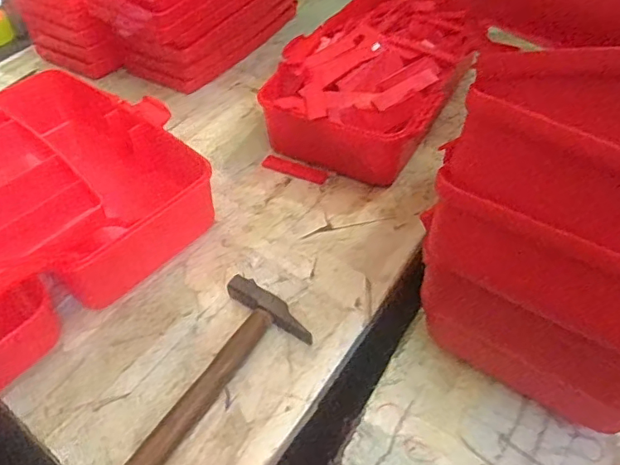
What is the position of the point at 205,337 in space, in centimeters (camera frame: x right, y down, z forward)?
(-10.4, 10.4, 51.0)

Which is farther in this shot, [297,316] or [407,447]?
[297,316]

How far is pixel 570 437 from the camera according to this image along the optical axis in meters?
0.469

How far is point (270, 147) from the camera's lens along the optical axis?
701mm

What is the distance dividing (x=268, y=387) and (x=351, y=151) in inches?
11.47

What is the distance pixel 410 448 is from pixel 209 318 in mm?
225

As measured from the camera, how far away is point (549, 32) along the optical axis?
51.7 cm

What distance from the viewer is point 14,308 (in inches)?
19.15

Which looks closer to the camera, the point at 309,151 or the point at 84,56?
the point at 309,151

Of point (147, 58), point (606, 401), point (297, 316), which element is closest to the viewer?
point (606, 401)

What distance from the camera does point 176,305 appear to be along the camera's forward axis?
537 mm

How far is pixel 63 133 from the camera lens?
0.690 meters

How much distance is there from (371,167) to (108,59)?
0.508 m

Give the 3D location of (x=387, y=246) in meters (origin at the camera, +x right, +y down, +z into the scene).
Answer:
(0.084, 0.015, 0.577)

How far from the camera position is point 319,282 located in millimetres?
550

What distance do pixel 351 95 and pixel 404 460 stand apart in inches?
15.90

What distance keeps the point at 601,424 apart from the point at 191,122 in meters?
0.612

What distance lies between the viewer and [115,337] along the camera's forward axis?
514mm

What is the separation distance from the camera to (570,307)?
34.2cm

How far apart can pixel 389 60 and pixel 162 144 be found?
0.304 meters

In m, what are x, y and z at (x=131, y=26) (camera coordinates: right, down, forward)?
(-0.261, -0.300, 0.730)

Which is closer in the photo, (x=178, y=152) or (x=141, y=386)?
(x=141, y=386)

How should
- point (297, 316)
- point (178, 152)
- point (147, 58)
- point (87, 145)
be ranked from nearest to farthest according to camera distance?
point (297, 316) → point (178, 152) → point (87, 145) → point (147, 58)
